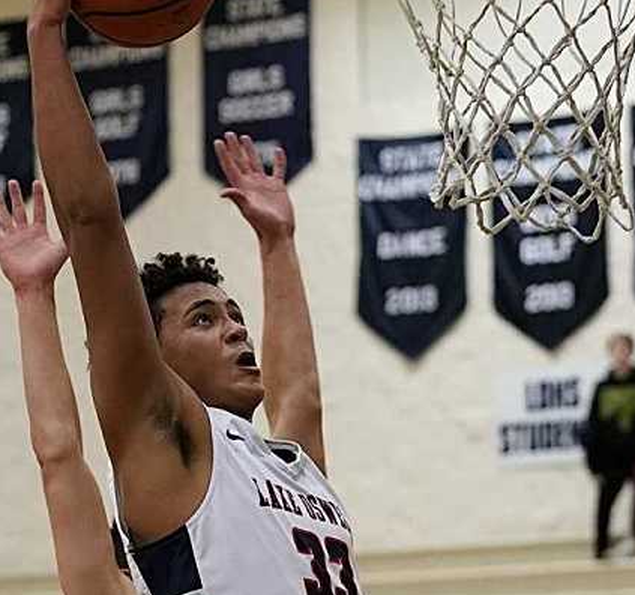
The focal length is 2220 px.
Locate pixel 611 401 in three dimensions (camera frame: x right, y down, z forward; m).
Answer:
(1.85, 0.66, 14.00)

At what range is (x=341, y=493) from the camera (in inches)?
598

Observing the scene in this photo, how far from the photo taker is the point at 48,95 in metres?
3.40

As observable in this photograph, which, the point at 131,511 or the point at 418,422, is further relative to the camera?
the point at 418,422

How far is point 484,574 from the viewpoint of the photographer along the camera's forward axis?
45.7 ft

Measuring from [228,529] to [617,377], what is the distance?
35.5ft

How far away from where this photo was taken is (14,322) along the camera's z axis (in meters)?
16.3

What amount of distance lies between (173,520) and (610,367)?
11.2 m

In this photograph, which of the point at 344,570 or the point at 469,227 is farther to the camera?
the point at 469,227

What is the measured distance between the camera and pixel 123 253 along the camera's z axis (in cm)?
338

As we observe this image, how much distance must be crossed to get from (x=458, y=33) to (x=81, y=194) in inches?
71.2

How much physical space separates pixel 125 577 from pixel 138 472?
995mm

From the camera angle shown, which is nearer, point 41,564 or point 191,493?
point 191,493

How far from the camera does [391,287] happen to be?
15.2m

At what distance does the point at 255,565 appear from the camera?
344cm

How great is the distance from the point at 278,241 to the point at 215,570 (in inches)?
46.1

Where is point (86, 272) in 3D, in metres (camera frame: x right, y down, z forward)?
(-0.35, -0.04, 3.38)

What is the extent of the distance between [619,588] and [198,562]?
33.6 ft

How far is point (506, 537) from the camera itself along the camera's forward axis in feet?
48.6

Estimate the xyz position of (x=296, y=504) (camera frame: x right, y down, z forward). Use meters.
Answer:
(-0.03, 0.33, 3.58)

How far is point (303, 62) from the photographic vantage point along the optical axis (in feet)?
51.5
